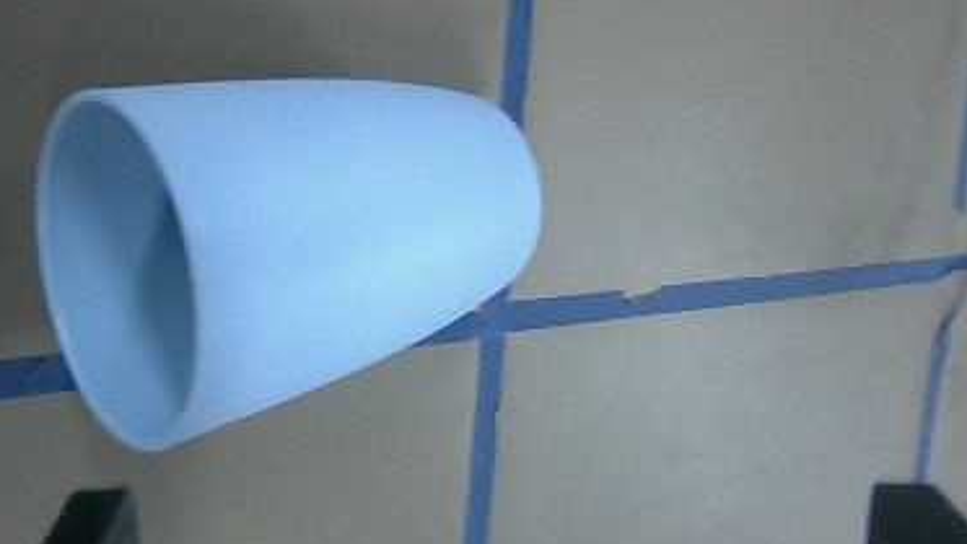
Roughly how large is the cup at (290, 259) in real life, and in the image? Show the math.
Real size ≈ 11.5 cm
Edges: (42, 273), (531, 246)
Size in pixels = sqrt((531 - 42)^2 + (273 - 246)^2) = 490 px
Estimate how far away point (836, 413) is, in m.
0.478
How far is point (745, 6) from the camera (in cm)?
40.8
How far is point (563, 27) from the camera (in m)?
0.365
